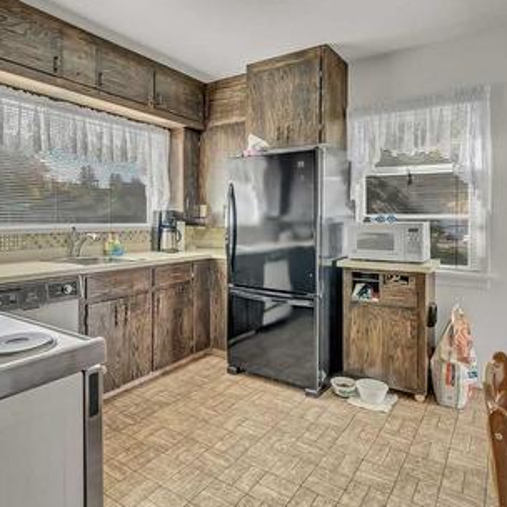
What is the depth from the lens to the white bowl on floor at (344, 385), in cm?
268.8
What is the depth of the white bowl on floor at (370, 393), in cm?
258.6
